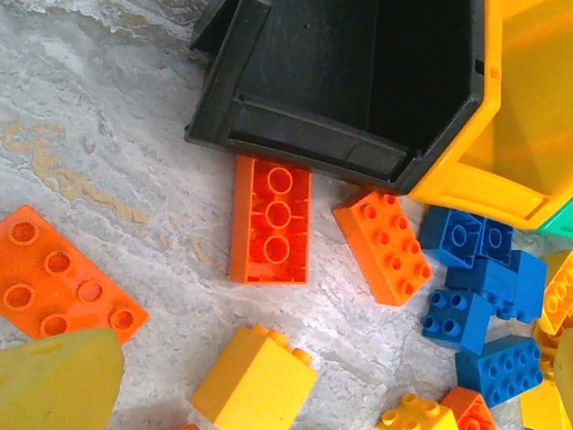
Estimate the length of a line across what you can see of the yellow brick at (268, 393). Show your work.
Real size ≈ 4.3 cm
Opposite edges: (217, 359), (298, 413)
Apparent size = √((298 - 217)² + (413 - 359)²) = 97 px
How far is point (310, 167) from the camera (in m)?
0.205
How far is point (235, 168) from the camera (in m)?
0.216
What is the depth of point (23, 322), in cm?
15.3
